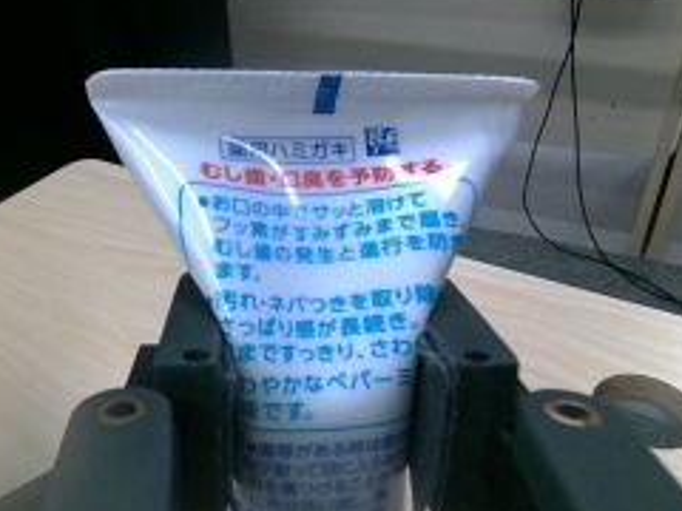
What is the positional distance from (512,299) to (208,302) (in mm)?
355

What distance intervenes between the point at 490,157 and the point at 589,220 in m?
1.52

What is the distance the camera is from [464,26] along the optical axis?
137.1 centimetres

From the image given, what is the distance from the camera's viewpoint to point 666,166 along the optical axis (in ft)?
4.47

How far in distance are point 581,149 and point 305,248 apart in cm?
145.1

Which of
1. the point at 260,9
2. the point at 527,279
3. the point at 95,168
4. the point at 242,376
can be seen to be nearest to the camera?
the point at 242,376

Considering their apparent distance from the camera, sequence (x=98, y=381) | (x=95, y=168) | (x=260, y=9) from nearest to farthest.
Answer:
(x=98, y=381), (x=95, y=168), (x=260, y=9)

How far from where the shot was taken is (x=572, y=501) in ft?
0.20

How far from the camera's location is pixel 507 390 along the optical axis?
7.8 cm

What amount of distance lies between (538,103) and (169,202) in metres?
1.43

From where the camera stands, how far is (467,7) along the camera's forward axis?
1.35 meters

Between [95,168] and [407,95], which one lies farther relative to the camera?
[95,168]

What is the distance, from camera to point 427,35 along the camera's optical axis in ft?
4.64

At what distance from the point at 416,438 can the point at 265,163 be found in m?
0.04

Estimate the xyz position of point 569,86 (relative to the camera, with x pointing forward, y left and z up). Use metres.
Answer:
(1.352, -0.462, 0.346)

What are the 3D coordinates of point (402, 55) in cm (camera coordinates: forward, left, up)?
(147.0, -13.5, 46.2)

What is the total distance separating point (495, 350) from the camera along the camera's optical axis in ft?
0.27

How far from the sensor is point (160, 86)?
0.08 meters

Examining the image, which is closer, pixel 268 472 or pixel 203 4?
pixel 268 472

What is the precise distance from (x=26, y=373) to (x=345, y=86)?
0.37m

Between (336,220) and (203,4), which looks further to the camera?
(203,4)

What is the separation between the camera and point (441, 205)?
87mm

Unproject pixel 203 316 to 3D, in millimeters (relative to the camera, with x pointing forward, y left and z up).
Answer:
(85, 19, -9)
